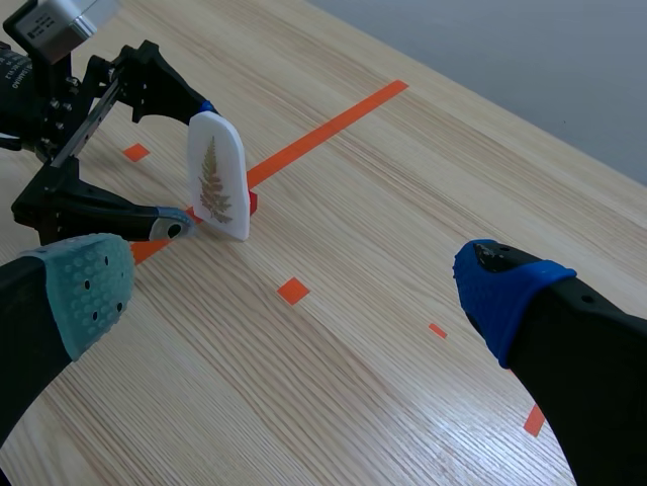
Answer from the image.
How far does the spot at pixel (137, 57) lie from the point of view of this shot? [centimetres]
28.6

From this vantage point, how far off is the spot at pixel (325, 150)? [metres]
0.424

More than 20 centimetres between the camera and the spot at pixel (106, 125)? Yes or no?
Yes.

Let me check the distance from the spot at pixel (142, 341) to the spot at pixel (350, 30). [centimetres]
51.1

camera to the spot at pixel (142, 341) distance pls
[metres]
0.283

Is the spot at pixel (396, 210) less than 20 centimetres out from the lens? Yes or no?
No.

